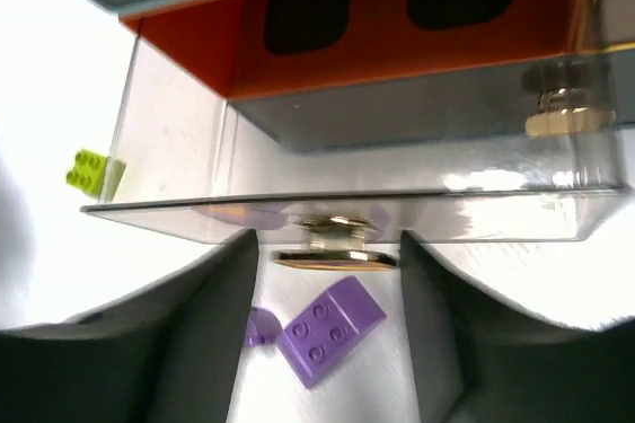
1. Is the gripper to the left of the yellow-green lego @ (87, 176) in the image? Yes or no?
no
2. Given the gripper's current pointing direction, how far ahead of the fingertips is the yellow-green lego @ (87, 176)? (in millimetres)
approx. 140 millimetres
